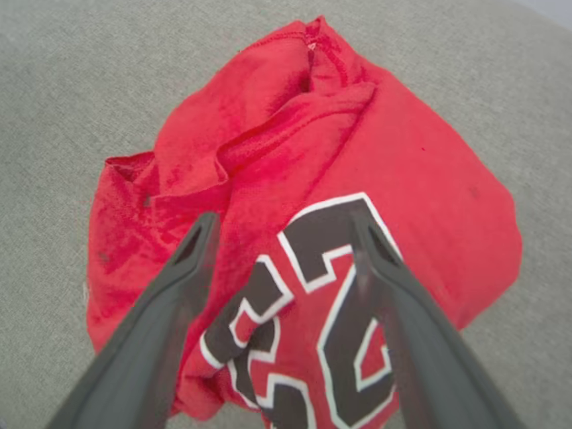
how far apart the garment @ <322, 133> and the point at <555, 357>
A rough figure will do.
0.17 m

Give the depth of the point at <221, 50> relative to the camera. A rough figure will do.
0.23 m

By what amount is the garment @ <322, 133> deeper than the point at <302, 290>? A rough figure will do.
0.04 m

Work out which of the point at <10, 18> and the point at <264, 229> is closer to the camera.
the point at <264, 229>

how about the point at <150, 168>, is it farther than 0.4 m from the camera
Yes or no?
no

